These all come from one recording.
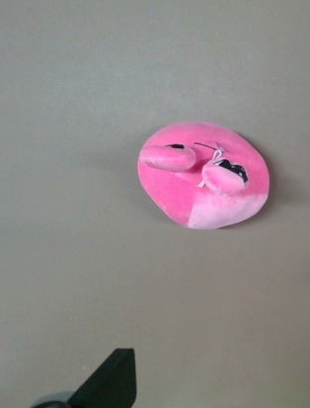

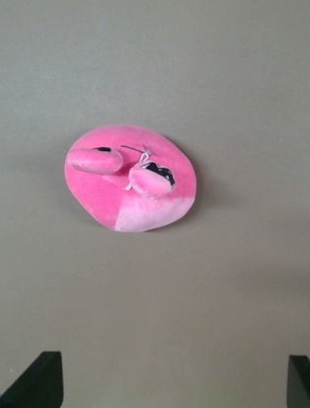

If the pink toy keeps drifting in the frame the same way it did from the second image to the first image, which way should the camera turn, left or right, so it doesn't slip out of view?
Right
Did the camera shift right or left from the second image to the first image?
Left
